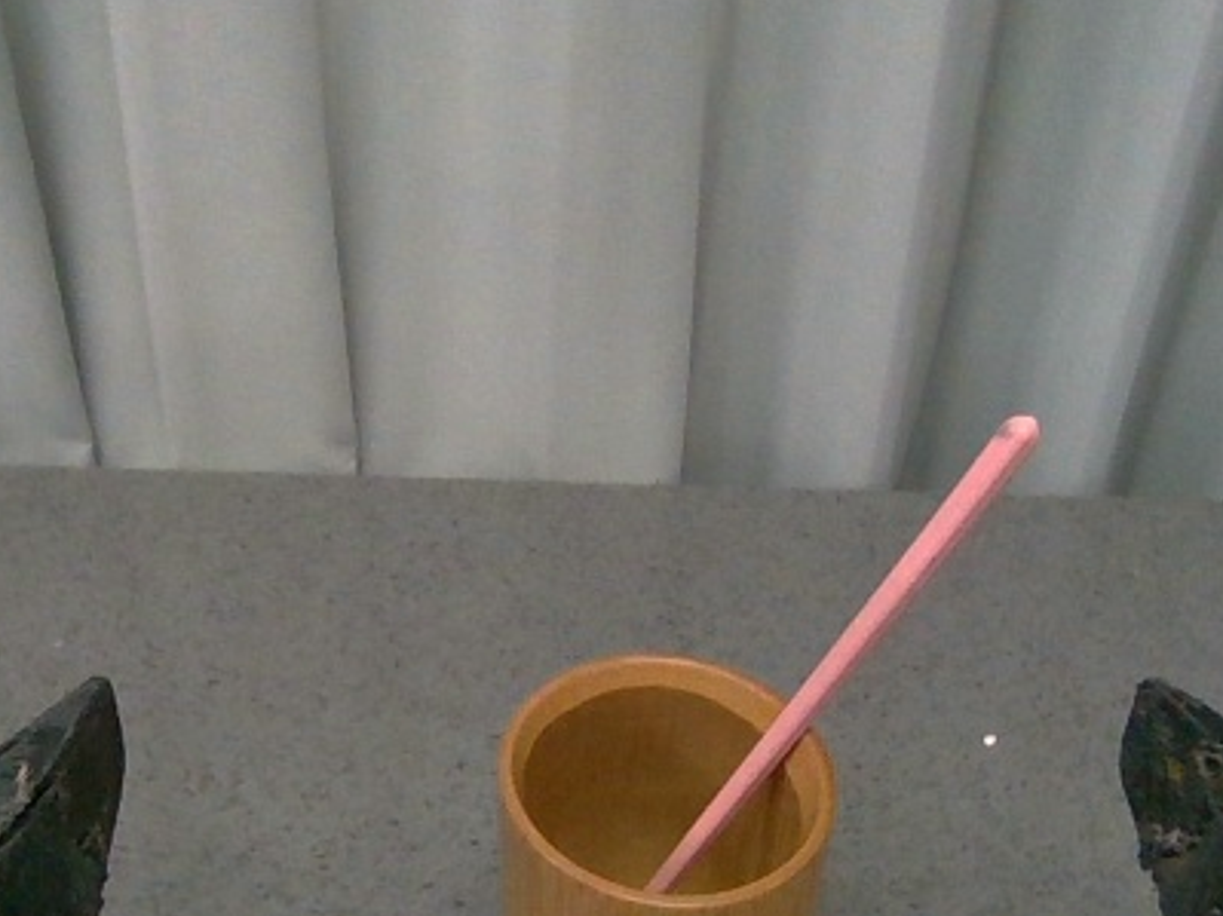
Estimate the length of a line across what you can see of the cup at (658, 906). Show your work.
Actual size ≈ 7.3 cm
Edge pixels: (507, 906), (813, 906)
Apparent size = 813 - 507 = 306 px
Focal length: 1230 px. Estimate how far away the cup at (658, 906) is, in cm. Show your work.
Depth = focal length × actual size / apparent size = 1230 × 7.3 / 306 = 29.3 cm
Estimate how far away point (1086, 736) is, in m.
0.484
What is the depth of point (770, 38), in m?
0.559
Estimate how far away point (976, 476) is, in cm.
27.9
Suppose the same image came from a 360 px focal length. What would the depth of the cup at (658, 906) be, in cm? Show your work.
Depth = focal length × actual size / apparent size = 360 × 7.3 / 306 = 8.6 cm
